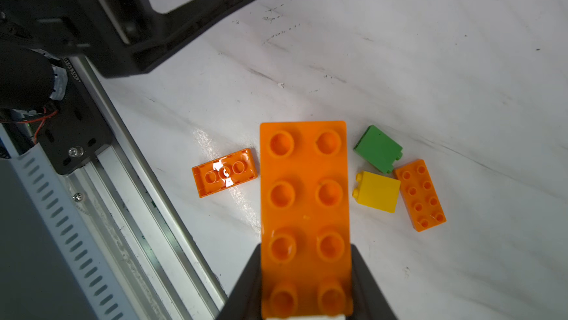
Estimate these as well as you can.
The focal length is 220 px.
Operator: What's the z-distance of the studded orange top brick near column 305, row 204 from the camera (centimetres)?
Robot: 7.6cm
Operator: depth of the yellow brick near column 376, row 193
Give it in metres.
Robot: 0.222m
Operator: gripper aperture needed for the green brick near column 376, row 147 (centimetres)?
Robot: 4.0cm
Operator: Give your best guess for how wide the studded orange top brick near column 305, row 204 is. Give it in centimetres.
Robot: 3.0cm
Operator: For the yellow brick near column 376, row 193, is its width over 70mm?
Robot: no
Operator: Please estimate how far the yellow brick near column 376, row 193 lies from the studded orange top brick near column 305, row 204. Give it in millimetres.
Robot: 167mm
